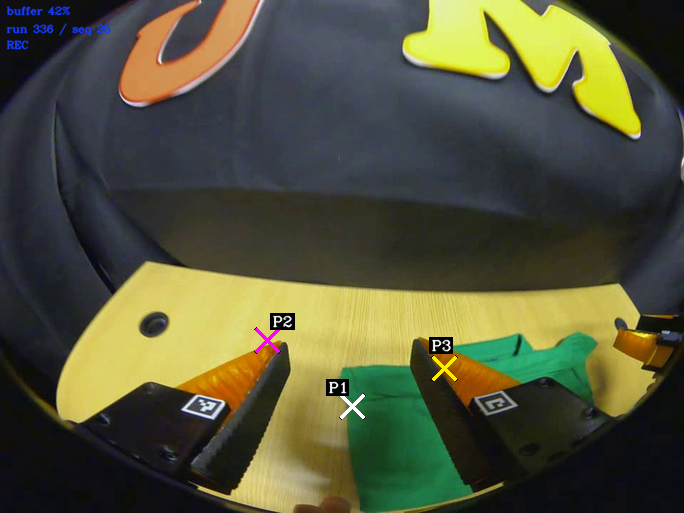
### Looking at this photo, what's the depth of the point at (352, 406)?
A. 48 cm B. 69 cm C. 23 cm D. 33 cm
C

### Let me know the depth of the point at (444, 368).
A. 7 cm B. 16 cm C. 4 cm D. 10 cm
D

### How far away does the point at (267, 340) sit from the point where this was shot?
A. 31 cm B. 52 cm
A

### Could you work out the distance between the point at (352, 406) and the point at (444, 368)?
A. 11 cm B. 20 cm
B

